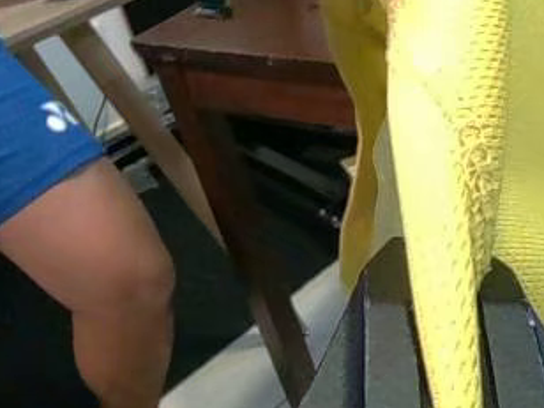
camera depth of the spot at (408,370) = 7.3 cm
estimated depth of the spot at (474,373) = 7.2 cm
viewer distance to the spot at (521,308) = 7.7 cm
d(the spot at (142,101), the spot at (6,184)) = 38.7 cm
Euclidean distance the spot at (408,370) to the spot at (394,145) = 2.8 cm
